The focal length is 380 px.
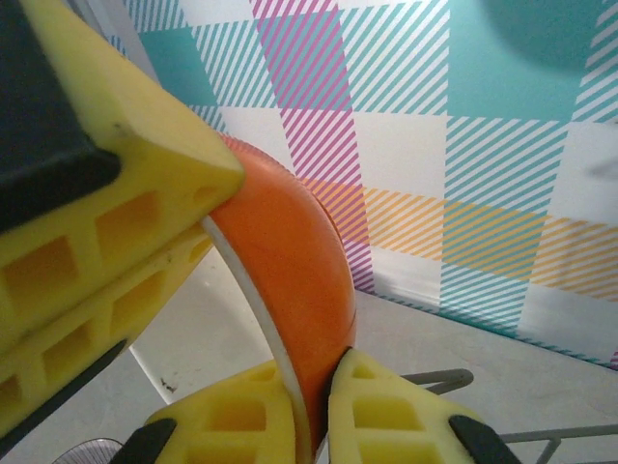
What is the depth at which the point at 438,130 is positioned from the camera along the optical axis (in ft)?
1.070

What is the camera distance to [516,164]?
1.021 feet

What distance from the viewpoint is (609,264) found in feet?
1.067

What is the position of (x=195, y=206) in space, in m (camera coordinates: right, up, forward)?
(-0.018, 0.004, 0.061)

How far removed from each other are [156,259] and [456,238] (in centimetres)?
37.7

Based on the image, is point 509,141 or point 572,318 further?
point 572,318

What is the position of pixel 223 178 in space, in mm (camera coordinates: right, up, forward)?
(-14, 9, 64)

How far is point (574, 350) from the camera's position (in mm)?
406

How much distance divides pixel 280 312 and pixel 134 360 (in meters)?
0.527

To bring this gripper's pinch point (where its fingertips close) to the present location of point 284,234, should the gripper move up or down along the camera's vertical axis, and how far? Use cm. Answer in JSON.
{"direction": "up", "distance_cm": 3.5}

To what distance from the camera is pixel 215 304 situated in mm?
136

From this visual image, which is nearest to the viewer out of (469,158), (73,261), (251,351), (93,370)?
(73,261)

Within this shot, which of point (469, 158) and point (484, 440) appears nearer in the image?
point (484, 440)

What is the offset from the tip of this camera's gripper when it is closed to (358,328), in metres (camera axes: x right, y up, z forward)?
(0.067, -0.084, 0.384)

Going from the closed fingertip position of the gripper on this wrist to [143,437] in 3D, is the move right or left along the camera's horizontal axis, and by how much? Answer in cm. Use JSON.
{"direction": "left", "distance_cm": 2.6}

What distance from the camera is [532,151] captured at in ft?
0.976

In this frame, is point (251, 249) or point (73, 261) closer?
point (73, 261)

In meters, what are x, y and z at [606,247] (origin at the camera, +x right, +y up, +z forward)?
(0.255, -0.012, 0.317)

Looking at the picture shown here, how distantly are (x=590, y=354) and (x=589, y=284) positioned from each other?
0.335 feet

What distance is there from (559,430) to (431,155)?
279 millimetres

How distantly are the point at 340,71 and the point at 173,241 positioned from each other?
0.313m

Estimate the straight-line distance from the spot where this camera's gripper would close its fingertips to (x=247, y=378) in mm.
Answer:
21

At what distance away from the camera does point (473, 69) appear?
0.280m

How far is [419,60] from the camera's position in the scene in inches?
11.66

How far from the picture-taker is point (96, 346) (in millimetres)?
65

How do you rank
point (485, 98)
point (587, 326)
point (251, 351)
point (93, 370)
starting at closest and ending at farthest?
1. point (93, 370)
2. point (251, 351)
3. point (485, 98)
4. point (587, 326)

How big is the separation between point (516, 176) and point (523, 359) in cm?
20.9
